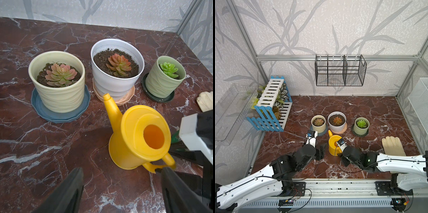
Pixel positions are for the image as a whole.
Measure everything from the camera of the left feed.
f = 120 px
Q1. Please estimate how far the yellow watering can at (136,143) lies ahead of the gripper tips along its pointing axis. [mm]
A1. 79 millimetres

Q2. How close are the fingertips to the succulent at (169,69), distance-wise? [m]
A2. 0.353 metres

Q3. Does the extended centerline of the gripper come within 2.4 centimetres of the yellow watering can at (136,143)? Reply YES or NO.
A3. NO

